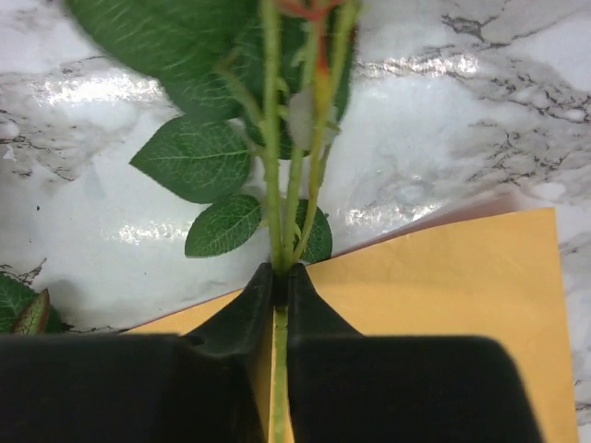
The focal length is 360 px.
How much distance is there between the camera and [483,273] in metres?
0.154

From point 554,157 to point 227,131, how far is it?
12.2 centimetres

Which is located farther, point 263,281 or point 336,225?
point 336,225

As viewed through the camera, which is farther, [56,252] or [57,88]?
[56,252]

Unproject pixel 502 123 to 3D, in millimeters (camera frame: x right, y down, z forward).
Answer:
(74, -36, 130)

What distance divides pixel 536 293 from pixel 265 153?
0.439 ft

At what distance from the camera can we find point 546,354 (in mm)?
168

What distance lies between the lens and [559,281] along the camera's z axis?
156 mm

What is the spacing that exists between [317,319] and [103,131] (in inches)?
3.99

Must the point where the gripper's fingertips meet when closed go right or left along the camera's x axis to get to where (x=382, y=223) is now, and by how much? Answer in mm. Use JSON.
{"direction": "right", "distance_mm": 40}

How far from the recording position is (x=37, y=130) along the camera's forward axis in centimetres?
12.7

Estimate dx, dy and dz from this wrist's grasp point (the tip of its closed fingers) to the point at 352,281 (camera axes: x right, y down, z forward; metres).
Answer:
(0.029, 0.005, 0.006)

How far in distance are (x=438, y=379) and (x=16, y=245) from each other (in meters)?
0.171

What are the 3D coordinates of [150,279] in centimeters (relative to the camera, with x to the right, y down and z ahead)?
(-6.3, 2.4, 15.3)

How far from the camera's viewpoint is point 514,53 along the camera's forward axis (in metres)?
0.121

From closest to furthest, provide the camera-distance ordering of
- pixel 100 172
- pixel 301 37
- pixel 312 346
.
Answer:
pixel 312 346 < pixel 301 37 < pixel 100 172

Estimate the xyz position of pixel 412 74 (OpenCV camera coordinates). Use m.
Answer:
(0.039, -0.051, 0.123)

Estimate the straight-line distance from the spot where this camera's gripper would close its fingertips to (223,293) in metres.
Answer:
0.030

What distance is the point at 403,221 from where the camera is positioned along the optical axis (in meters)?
0.145

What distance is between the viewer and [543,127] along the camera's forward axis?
0.131 meters

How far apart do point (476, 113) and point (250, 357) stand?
0.382 ft

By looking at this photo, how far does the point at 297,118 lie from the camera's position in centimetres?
11.9

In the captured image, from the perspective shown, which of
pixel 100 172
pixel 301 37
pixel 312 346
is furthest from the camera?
pixel 100 172

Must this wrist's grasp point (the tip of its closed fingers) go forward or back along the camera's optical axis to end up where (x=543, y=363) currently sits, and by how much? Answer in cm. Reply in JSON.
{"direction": "forward", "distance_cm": 2.1}

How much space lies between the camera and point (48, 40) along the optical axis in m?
0.116

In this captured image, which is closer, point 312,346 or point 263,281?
point 312,346
